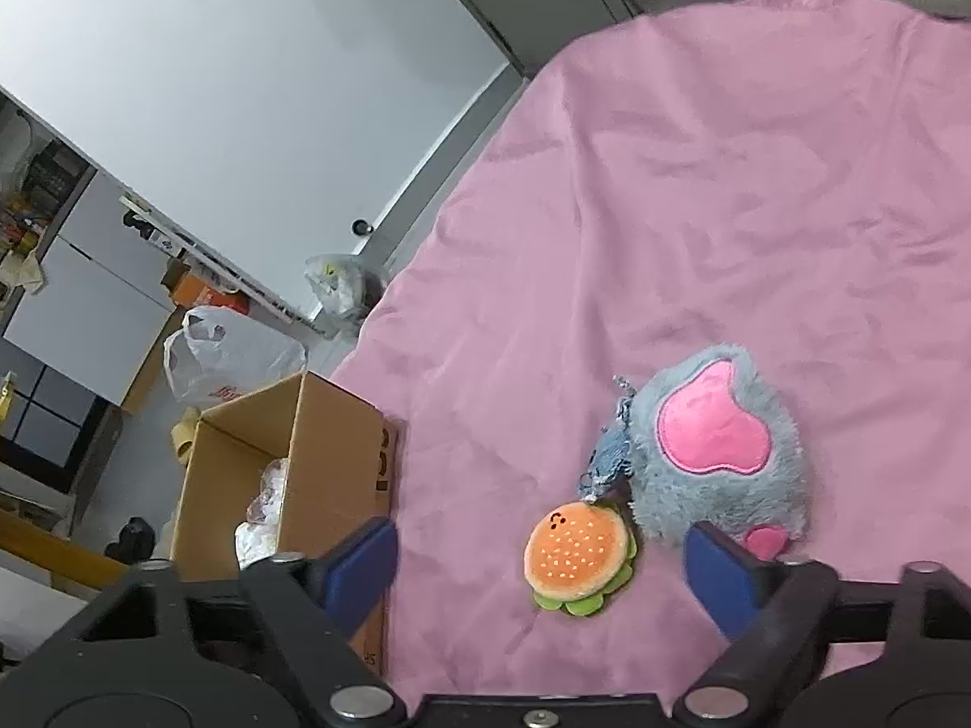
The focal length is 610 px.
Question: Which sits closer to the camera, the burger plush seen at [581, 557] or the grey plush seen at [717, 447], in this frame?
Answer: The grey plush

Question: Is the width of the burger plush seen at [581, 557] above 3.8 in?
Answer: No

